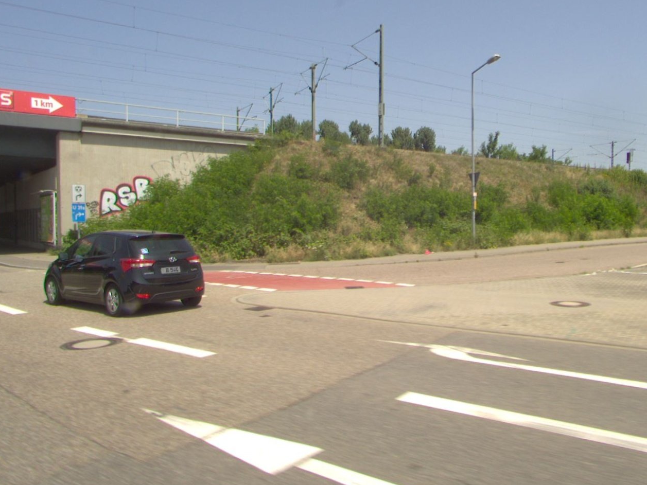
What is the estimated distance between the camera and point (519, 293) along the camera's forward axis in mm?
11771

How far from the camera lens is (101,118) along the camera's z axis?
2887 centimetres

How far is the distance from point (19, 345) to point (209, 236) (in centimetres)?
1528

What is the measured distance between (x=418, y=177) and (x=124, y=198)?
1698 cm

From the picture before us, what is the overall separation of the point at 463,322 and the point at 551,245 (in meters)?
19.8

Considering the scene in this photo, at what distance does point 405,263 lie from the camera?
780 inches

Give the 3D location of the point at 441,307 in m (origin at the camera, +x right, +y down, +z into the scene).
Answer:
(2.43, 1.30, 10.19)

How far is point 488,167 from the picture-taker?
129ft

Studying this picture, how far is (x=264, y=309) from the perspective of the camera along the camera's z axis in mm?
10698

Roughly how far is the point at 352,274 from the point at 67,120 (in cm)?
1881

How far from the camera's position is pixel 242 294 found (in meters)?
12.8

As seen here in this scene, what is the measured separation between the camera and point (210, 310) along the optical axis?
1060 centimetres

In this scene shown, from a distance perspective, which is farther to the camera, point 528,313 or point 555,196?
point 555,196

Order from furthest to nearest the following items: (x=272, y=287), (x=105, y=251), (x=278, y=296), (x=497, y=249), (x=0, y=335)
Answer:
(x=497, y=249)
(x=272, y=287)
(x=278, y=296)
(x=105, y=251)
(x=0, y=335)

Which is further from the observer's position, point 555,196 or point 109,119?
point 555,196

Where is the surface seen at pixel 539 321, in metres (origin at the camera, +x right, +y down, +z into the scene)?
(3.69, 1.30, 8.31)

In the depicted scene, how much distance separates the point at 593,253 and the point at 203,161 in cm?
2206

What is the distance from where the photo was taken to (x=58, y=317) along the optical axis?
10166mm

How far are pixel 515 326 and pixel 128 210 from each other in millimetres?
21580

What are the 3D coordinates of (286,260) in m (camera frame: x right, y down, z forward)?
(-1.49, 0.71, 21.41)

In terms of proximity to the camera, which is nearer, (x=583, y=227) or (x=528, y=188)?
(x=583, y=227)

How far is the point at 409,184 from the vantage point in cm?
3152

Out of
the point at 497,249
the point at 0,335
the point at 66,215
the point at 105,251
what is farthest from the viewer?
the point at 66,215
